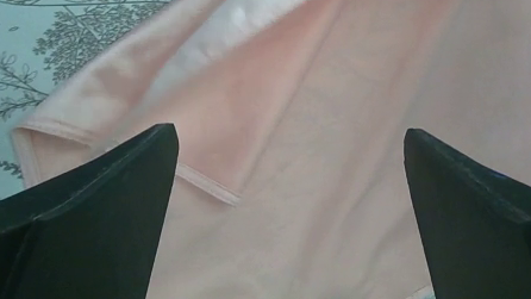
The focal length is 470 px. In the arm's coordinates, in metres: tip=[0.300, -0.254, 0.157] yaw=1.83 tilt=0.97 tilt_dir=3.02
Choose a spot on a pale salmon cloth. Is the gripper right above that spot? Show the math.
Pale salmon cloth: pixel (423, 0)
Where the gripper would land: (180, 111)
Offset right in the image ≈ 0.179 m
Offset up in the image ≈ 0.077 m
Image right, in the arm's axes = (cos(yaw), sin(yaw)) = (cos(1.83), sin(1.83)) = (-0.256, 0.967)
Image up, in the arm's axes = (-sin(yaw), cos(yaw)) = (-0.967, -0.256)
Move = offset right × image right + offset up × image up = 0.179 × (-0.256, 0.967) + 0.077 × (-0.967, -0.256) = (-0.120, 0.153) m
New position = tip + move = (0.300, -0.254) + (-0.120, 0.153) = (0.180, -0.101) m
Distance to move = √((-0.120)² + 0.153²) = 0.194 m
Lined up (within 0.02 m)? 0.194 ≥ 0.02, so no
